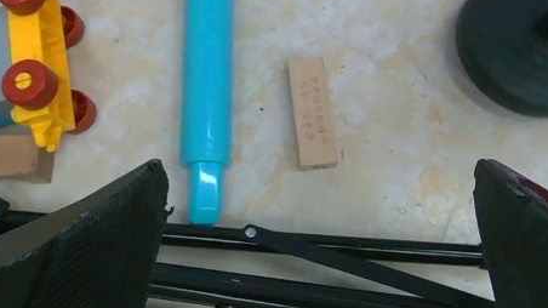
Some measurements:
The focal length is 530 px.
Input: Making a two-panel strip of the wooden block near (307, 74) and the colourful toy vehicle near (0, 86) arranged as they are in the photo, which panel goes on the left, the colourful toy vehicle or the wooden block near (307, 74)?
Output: the colourful toy vehicle
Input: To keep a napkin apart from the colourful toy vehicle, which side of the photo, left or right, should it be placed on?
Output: right
